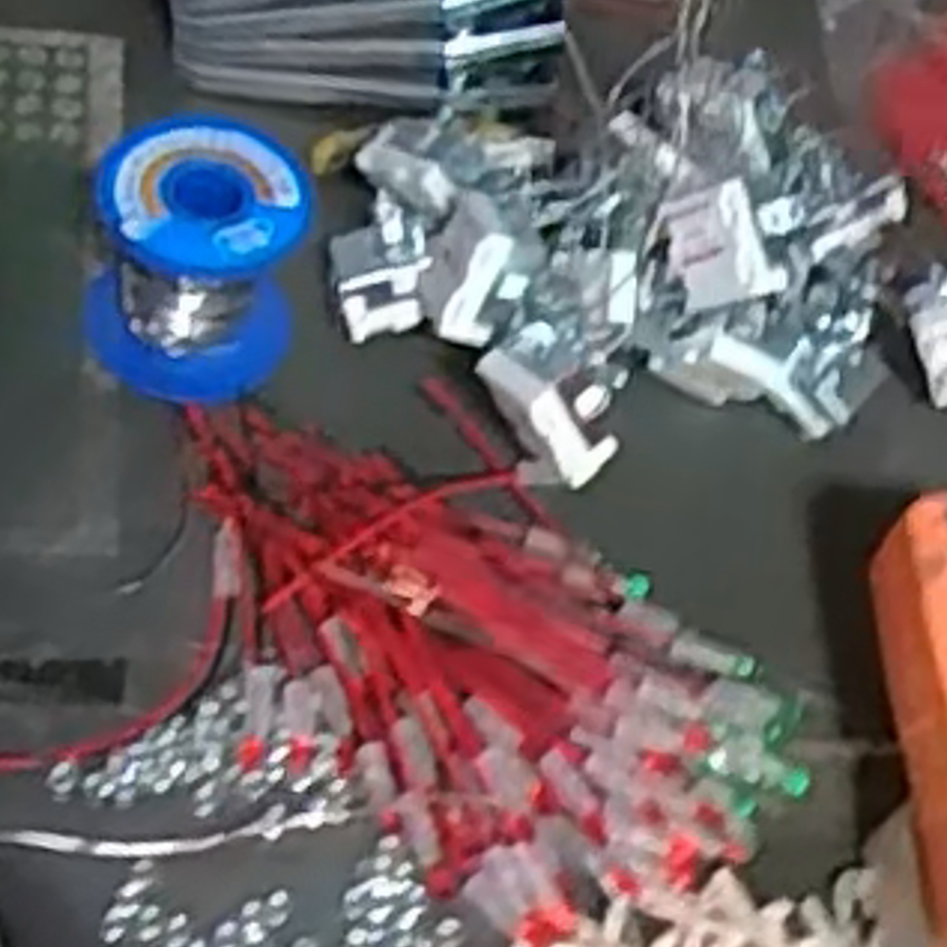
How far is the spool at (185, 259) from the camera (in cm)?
51.1
